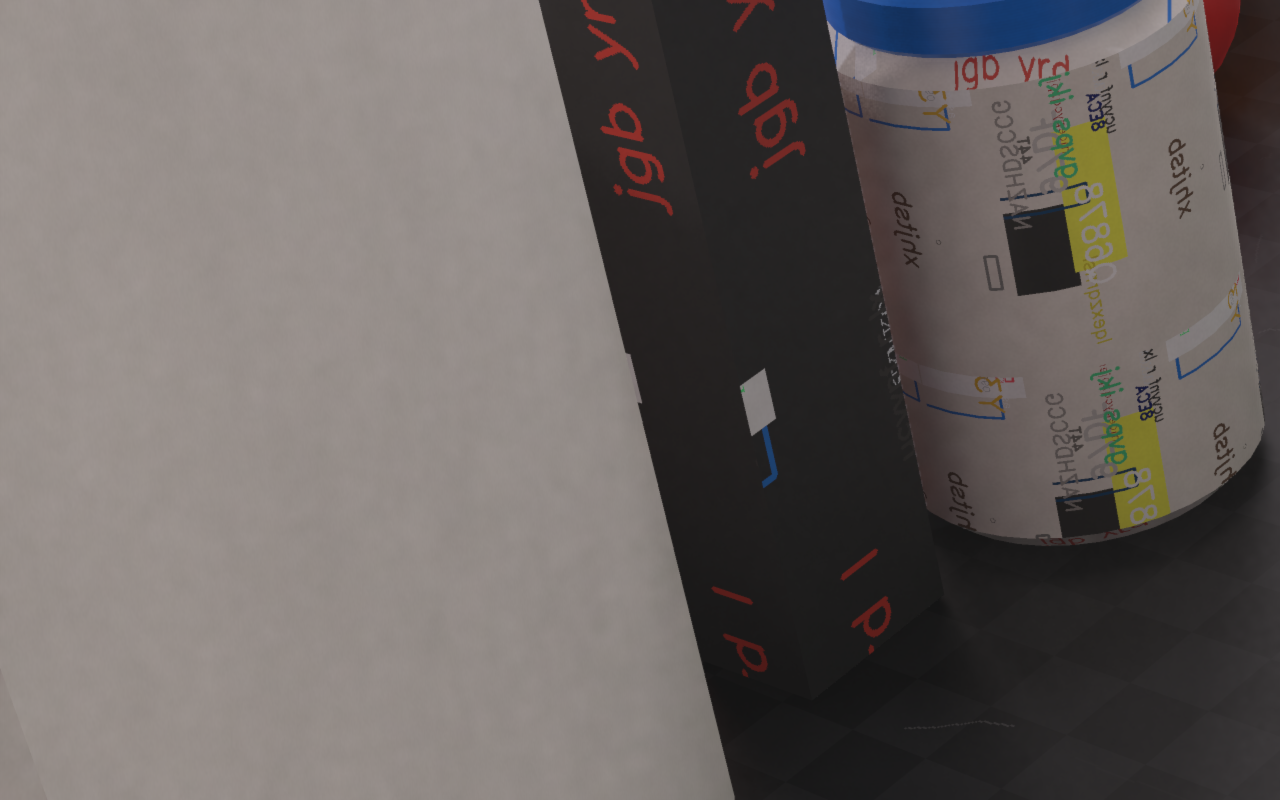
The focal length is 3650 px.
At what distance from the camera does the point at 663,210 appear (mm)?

It's roughly 757 millimetres from the lens.

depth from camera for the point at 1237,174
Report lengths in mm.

Looks like 982 millimetres.

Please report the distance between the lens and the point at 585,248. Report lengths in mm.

Looks like 707 millimetres.

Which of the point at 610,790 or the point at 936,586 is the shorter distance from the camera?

The point at 610,790, I think.

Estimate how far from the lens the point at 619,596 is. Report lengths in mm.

Approximately 700 millimetres.

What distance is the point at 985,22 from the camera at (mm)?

Close to 774 millimetres.

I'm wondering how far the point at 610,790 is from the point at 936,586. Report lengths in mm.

~175 millimetres

